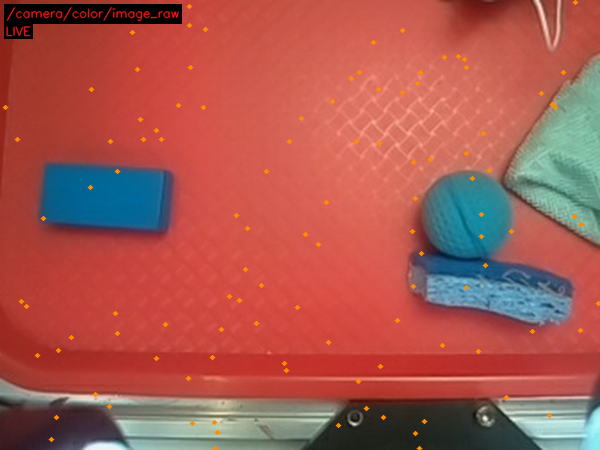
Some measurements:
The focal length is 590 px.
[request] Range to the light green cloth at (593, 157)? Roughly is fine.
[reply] 26cm
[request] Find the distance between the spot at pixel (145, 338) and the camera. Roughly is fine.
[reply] 29cm
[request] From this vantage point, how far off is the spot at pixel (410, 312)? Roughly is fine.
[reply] 28cm
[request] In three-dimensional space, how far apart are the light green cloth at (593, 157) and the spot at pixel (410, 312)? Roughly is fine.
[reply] 11cm
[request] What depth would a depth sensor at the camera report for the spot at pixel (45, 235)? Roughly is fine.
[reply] 30cm
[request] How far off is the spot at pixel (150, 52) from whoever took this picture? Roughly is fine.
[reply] 30cm
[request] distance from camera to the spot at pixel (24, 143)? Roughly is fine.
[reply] 31cm
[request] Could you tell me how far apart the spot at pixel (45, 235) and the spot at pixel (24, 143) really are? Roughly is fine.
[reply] 5cm
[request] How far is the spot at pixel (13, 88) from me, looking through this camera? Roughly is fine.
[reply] 31cm
